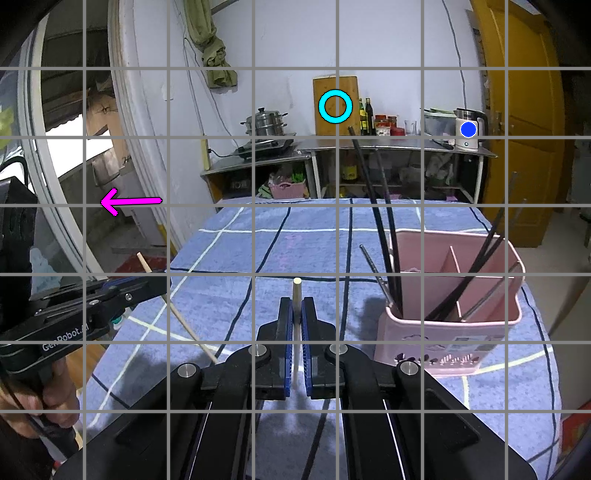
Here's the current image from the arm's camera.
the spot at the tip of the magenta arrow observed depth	2551 millimetres.
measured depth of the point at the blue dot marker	804 millimetres.
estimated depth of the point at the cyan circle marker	1293 millimetres.
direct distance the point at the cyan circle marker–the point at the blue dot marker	868 millimetres.
